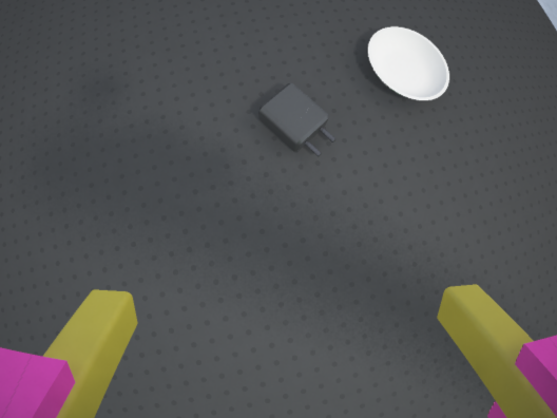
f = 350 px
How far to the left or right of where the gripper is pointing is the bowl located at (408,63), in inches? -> 5.8 in to the right
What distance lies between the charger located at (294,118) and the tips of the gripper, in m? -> ~0.217 m
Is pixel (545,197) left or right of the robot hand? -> Right
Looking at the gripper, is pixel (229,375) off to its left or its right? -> Left
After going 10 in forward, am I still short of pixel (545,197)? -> No
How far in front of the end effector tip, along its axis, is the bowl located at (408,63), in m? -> ~0.271 m
